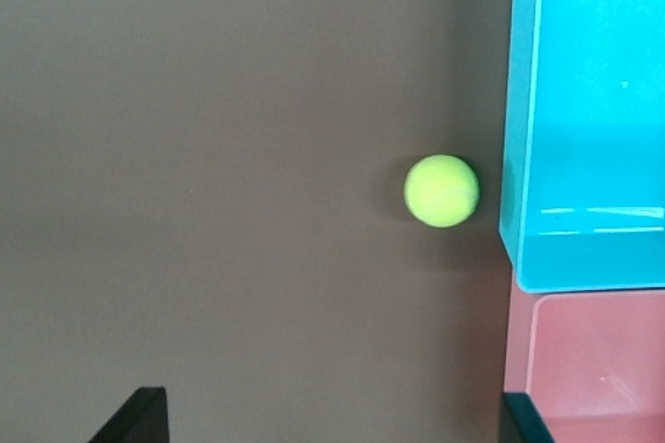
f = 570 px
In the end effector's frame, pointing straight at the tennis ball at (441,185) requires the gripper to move up.
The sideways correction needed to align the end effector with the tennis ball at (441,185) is 7.3 cm to the right.
